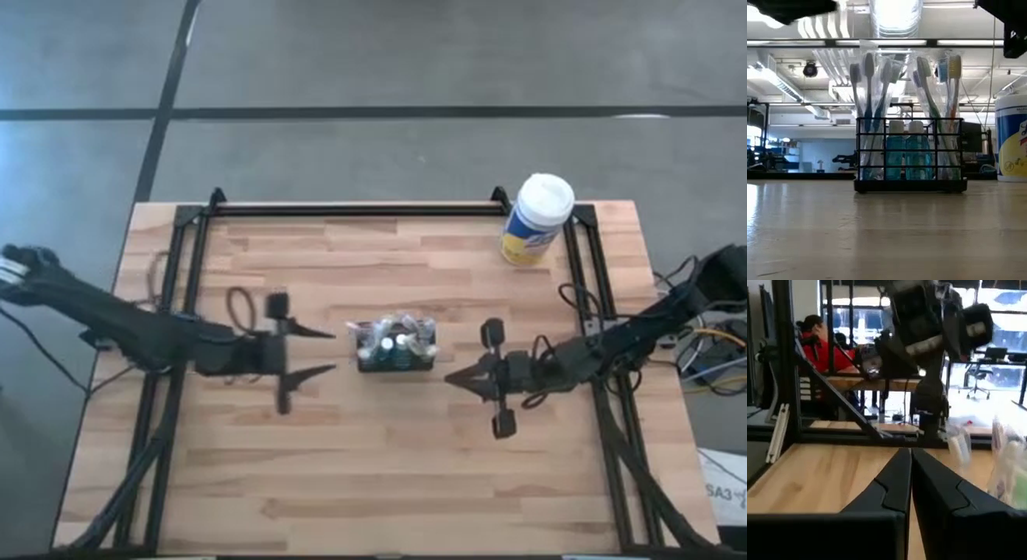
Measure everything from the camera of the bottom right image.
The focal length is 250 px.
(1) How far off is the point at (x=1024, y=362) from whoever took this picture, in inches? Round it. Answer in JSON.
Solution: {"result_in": 156}
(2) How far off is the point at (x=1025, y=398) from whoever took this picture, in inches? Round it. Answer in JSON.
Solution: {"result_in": 164}
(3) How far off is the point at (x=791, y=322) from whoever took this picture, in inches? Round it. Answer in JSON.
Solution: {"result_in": 23}
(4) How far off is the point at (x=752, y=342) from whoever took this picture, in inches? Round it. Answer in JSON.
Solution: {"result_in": 138}
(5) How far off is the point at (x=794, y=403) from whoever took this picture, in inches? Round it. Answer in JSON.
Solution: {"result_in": 25}
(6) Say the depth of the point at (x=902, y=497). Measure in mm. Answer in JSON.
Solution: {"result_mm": 65}
